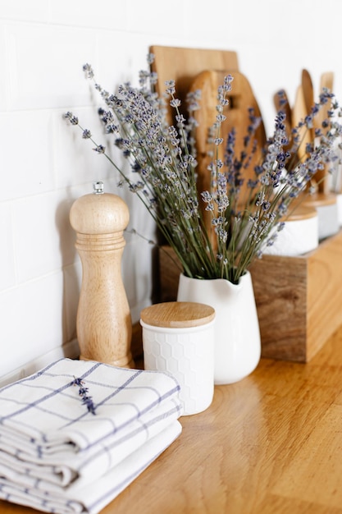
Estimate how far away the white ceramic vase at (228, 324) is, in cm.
104.3
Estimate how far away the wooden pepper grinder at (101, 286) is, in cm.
98.3
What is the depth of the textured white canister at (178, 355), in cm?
94.3
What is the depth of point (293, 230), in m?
1.153
